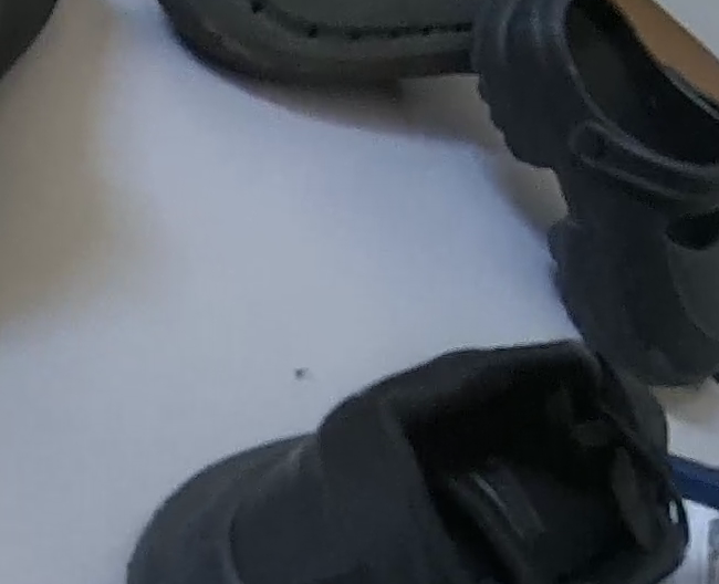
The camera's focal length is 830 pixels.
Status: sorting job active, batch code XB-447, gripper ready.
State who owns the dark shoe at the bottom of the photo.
I can't tell from the photo who owns that shoe.

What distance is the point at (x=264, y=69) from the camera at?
Around 40.7 cm.

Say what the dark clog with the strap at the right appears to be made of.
It appears to be made of a moulded rubber or foam material.

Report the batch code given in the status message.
XB-447

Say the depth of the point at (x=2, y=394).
Around 25.3 cm.

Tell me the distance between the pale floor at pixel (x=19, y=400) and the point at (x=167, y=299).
Around 7.8 cm.

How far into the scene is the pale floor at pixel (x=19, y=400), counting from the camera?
Around 25.5 cm.

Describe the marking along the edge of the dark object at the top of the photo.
It has a row of small dark holes or dots running along its edge.

